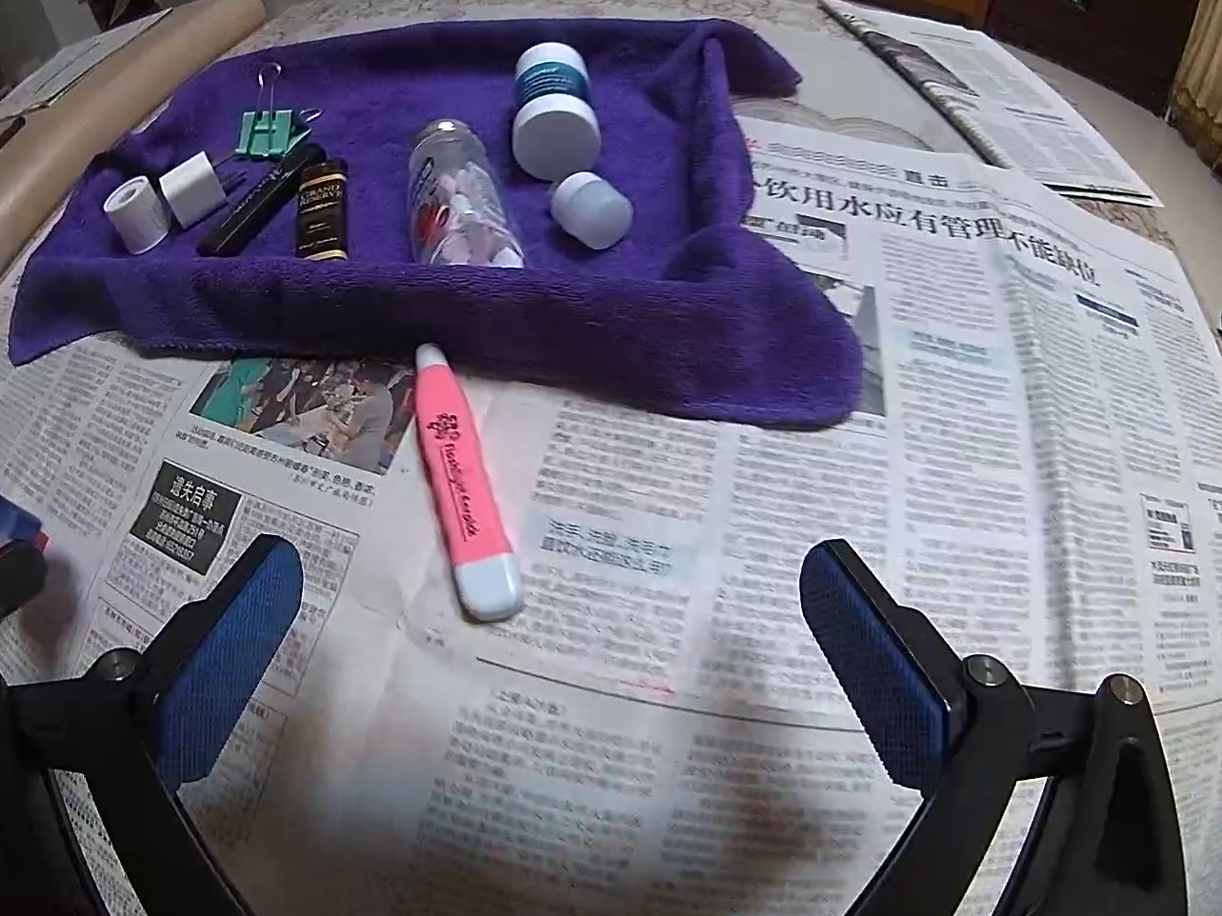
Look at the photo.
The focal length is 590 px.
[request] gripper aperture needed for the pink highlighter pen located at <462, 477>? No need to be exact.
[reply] The pink highlighter pen located at <462, 477> has a width of 16mm.
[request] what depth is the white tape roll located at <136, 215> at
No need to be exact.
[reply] The camera sees the white tape roll located at <136, 215> at a depth of 233mm.
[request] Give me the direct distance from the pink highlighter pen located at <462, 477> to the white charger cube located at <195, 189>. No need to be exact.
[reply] The pink highlighter pen located at <462, 477> and the white charger cube located at <195, 189> are 211mm apart.
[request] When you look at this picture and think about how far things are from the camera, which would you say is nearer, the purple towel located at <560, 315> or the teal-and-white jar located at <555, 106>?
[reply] Of the purple towel located at <560, 315> and the teal-and-white jar located at <555, 106>, nearest the camera position is the purple towel.
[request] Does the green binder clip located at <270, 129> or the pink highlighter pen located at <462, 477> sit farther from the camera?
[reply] From the camera's viewpoint, the farther of the green binder clip located at <270, 129> and the pink highlighter pen located at <462, 477> is the green binder clip.
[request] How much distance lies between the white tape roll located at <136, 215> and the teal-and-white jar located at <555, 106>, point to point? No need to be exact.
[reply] A straight line from the white tape roll located at <136, 215> to the teal-and-white jar located at <555, 106> would be 212mm long.
